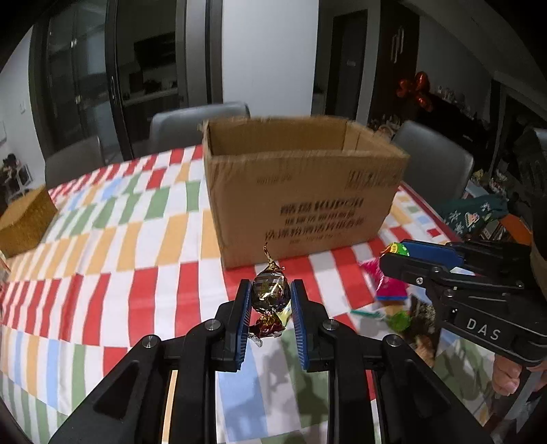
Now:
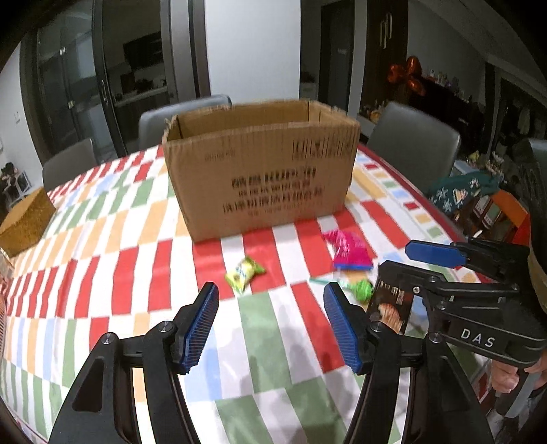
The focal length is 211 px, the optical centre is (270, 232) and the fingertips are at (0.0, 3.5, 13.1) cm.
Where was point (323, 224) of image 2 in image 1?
[358, 252]
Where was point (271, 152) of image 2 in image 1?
[327, 180]
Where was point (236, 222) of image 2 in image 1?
[274, 249]
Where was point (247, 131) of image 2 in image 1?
[306, 155]
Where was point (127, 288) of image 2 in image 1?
[147, 316]
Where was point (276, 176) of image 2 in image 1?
[326, 204]
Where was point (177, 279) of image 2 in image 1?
[208, 309]
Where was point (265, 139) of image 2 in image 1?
[324, 167]
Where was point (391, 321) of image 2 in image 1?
[424, 350]
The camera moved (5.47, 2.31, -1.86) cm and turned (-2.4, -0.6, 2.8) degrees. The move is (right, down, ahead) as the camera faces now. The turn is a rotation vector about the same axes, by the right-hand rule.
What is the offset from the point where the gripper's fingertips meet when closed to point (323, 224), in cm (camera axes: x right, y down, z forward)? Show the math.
Same point in image 1: (358, 252)
Lens distortion: too large to triangulate
Depth by eye ~ 31.3 cm
Right of the camera = (x - centre x) * depth / focal length = (323 - 270) * 31.3 / 211 = 7.9 cm
Down from the camera = (y - centre y) * depth / focal length = (224 - 232) * 31.3 / 211 = -1.2 cm
Offset = (right, down, depth) - fingertips = (7.9, -1.2, 31.3) - (0.0, 3.5, 13.1) = (7.9, -4.7, 18.2) cm
Would the fingertips close on that exact spot? no
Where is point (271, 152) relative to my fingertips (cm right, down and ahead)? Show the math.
Same point in image 1: (327, 180)
Lens distortion: small
Without the rotation = (327, 180) rotated by (2.4, 0.6, -2.8) degrees = (327, 168)
Shift in x = 327 - 271 = 56 px
Pixels from centre = 327 - 270 = 57 px
Depth = (focal length * move right - pixels from centre * move ahead) / shift = (211 * 5.47 - 57 * (-1.86)) / 56 = (1154.17 - (-106.02)) / 56 = 1260.19 / 56 = 22.5 cm
Right of the camera ~ 0.1 cm
Down from the camera ~ -9.1 cm
Offset = (right, down, depth) - fingertips = (0.1, -9.1, 22.5) - (0.0, 3.5, 13.1) = (0.1, -12.6, 9.4) cm
Would the fingertips close on that exact spot? no
